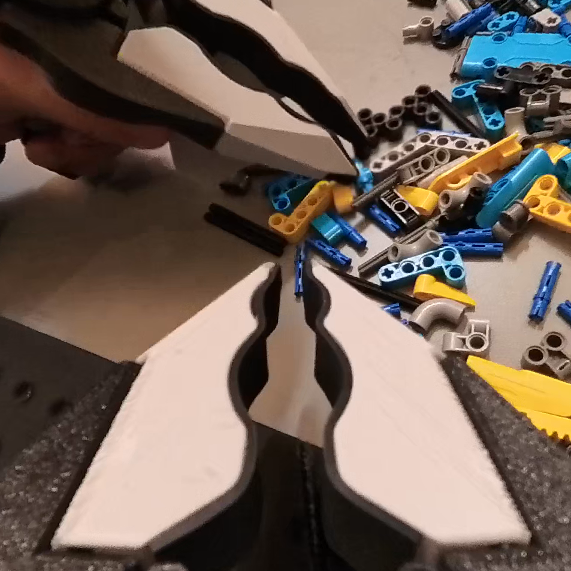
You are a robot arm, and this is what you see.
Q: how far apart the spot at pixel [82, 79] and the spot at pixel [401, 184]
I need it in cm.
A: Roughly 12 cm
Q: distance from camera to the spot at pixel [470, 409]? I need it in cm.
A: Roughly 8 cm
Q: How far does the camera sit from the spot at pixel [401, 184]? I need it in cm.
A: Roughly 21 cm
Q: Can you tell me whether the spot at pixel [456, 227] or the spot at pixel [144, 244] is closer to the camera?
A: The spot at pixel [456, 227]
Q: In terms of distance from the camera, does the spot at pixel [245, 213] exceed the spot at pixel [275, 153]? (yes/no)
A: Yes
